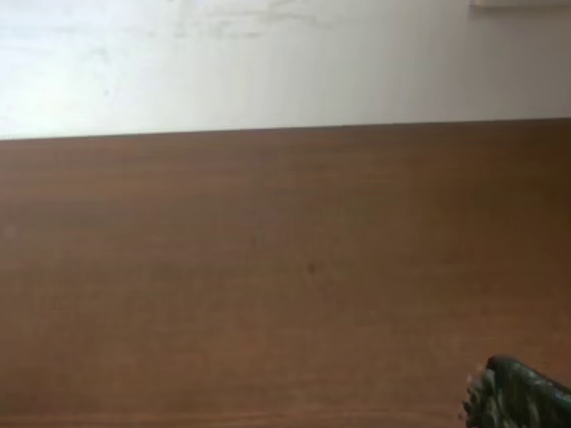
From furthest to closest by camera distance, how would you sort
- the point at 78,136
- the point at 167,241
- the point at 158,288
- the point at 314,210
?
1. the point at 78,136
2. the point at 314,210
3. the point at 167,241
4. the point at 158,288

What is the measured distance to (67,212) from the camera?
18.01 inches

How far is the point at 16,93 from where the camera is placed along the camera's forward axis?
559 millimetres

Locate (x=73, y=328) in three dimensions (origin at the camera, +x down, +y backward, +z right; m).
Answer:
(0.077, -0.338, -0.142)

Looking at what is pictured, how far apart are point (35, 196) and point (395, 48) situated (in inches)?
17.03

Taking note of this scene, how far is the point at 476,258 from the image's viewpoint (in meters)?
0.428

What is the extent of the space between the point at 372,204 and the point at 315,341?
7.32 inches

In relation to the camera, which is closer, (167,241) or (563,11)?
(167,241)

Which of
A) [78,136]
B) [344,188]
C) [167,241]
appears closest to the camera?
[167,241]

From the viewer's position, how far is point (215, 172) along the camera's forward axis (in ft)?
1.759

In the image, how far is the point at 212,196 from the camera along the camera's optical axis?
1.620ft

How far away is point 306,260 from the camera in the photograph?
41.4cm

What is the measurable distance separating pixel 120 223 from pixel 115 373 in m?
0.168

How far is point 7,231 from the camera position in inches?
16.87

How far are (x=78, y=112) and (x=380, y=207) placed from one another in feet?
1.191

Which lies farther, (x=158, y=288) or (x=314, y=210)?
(x=314, y=210)

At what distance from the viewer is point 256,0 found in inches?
21.85

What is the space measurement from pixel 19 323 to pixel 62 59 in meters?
0.333

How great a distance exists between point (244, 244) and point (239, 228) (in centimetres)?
2.3

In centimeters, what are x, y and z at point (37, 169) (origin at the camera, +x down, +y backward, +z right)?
(-4.7, -52.5, -26.4)

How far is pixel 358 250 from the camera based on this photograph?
428 mm

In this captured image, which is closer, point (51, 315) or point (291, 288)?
point (51, 315)

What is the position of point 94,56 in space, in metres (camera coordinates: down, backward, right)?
(-0.177, -0.553, -0.215)
